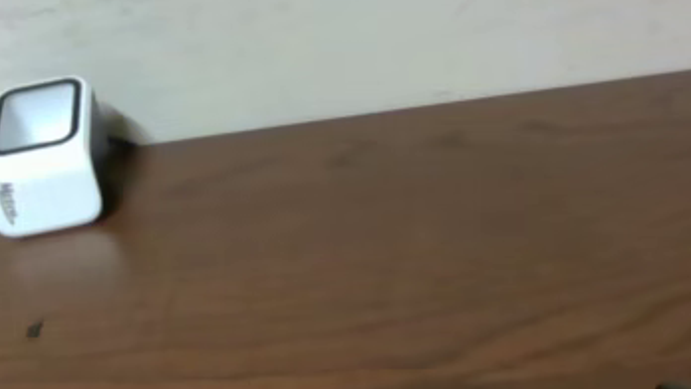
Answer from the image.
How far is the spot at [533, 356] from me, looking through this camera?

About 328 mm.

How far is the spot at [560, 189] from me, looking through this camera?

About 463 mm.

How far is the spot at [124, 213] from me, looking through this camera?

About 511 mm.

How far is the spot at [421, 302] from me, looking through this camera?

About 374 mm.

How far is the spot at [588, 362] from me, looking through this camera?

About 321 mm.

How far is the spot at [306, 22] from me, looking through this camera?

About 575 mm.

